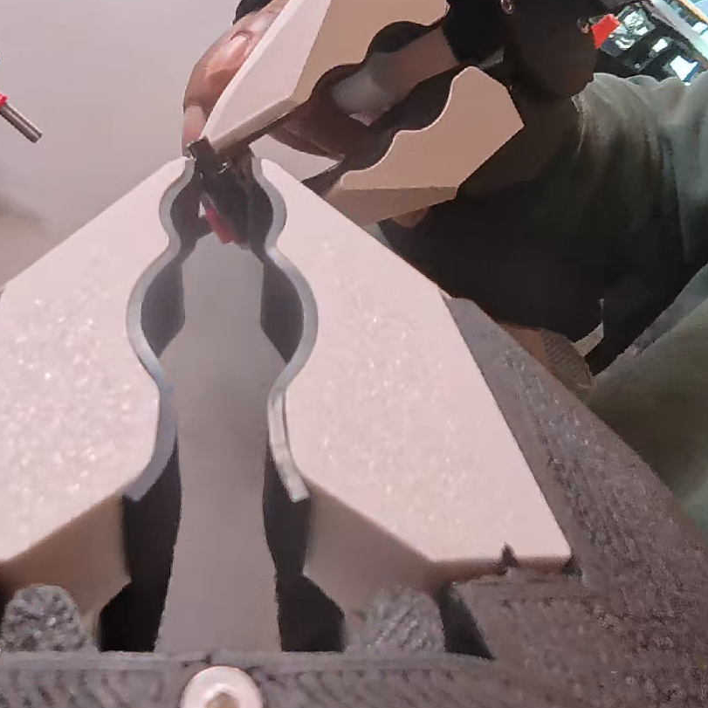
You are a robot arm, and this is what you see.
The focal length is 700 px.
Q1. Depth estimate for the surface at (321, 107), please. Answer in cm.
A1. Estimated at 23.8 cm.

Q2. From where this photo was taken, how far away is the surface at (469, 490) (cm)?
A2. About 7.7 cm.

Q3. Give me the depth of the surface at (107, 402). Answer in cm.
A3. It's roughly 7.8 cm from the lens.

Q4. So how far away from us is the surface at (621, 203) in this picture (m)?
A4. That's 0.393 m.

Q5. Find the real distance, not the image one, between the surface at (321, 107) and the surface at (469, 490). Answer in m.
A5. About 0.192 m, straight-line.

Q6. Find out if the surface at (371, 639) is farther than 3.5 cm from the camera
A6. Yes.

